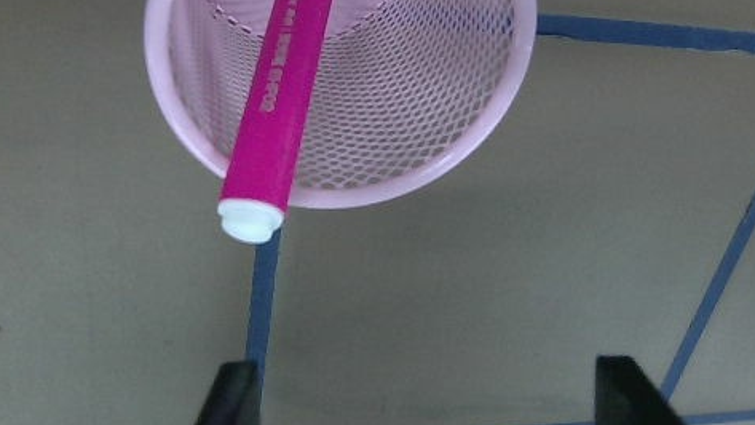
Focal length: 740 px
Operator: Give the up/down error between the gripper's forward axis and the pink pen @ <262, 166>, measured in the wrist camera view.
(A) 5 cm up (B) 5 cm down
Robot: A
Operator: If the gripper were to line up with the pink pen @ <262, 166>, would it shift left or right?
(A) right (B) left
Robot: B
